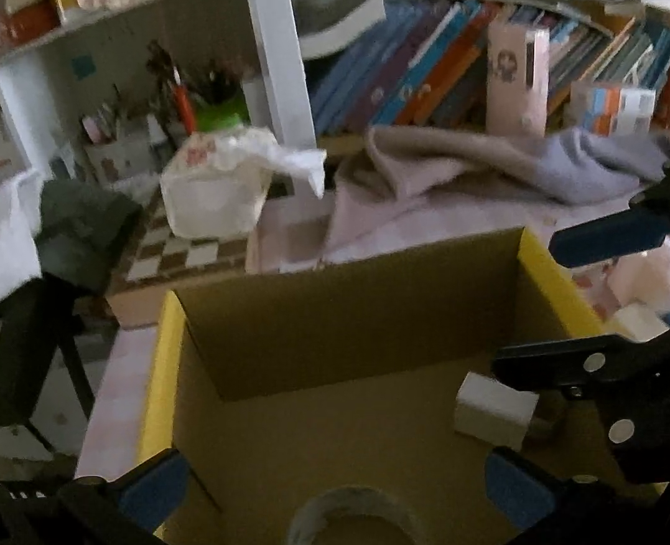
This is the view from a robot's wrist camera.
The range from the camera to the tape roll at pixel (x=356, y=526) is 26.0 centimeters.
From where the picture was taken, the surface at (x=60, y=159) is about 66.4 centimeters away.
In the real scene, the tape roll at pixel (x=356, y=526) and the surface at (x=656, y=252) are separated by 32.5 centimeters, point to point.
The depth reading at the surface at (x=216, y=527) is 25.0 centimeters.
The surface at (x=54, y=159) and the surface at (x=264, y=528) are 67.9 centimeters apart.
